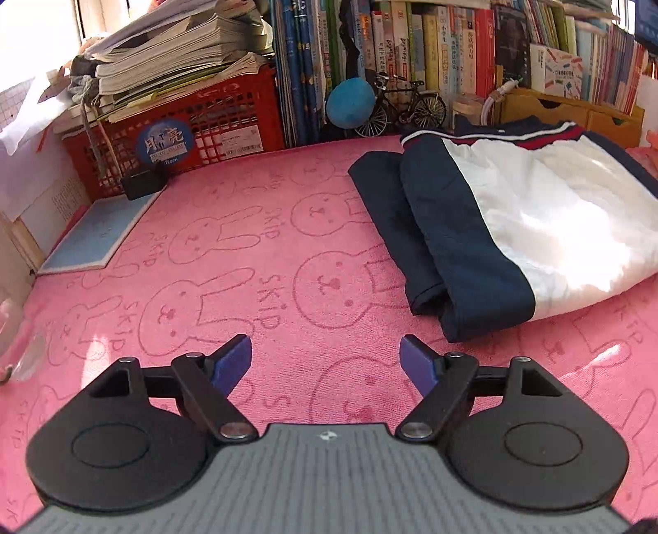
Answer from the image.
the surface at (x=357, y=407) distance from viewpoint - 158 millimeters.
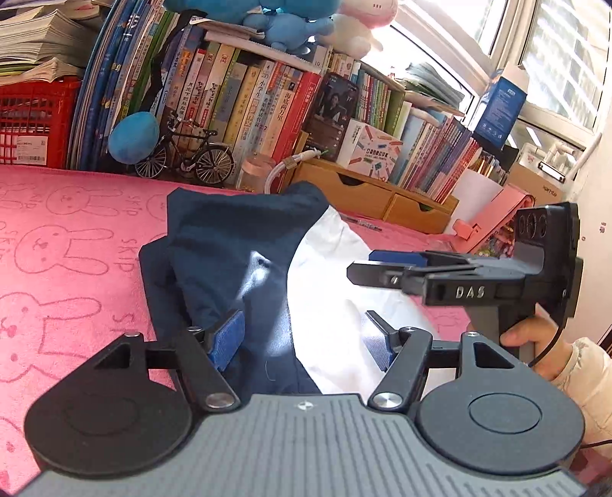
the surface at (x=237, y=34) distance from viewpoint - 341 millimeters.
